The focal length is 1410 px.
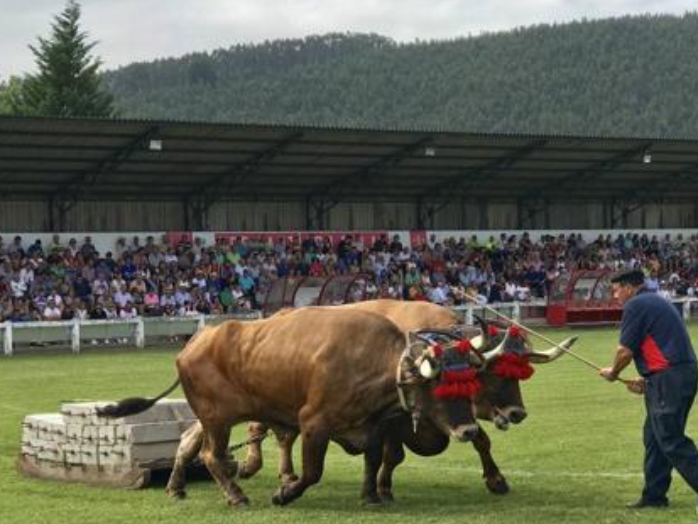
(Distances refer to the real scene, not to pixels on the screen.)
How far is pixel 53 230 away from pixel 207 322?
38.1 feet

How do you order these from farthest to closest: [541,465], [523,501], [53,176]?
[53,176]
[541,465]
[523,501]

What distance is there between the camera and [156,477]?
46.9ft

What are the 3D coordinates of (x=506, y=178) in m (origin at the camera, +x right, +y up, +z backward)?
(6.18, 3.29, -55.84)

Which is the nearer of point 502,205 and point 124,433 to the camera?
point 124,433

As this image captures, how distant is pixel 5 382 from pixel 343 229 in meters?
29.1

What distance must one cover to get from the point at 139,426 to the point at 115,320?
24.9m

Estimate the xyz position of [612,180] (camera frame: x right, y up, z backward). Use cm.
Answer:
(1081, 336, -5833)

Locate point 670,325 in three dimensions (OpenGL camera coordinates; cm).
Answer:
(268, -53, -1188)

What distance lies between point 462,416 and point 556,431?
5739 millimetres

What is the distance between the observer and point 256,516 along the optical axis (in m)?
12.0

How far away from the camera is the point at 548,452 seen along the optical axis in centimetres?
1571

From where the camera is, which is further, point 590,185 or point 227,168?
point 590,185

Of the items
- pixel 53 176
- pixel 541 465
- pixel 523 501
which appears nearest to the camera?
pixel 523 501

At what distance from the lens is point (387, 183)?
5394cm

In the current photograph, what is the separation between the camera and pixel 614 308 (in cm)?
4536

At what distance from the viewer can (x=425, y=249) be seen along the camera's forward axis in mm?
52127

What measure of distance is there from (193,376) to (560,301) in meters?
34.5

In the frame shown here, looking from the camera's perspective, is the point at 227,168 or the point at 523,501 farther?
the point at 227,168

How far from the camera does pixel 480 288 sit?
1947 inches

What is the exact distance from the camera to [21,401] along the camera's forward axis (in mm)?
23934

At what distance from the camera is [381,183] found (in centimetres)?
5381

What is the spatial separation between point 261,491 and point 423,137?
3540 cm
